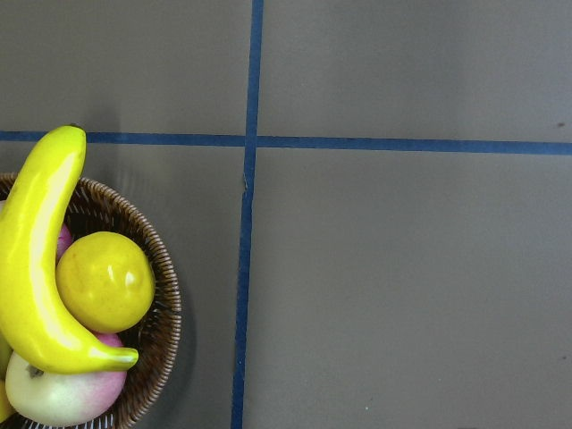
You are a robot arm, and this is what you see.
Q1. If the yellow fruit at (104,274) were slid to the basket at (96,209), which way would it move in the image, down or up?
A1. up

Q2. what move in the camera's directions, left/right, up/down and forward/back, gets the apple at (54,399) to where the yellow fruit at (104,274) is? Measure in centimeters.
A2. 3.3 cm right; 8.9 cm up; 0.6 cm forward

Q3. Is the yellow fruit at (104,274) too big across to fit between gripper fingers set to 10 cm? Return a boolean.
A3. false

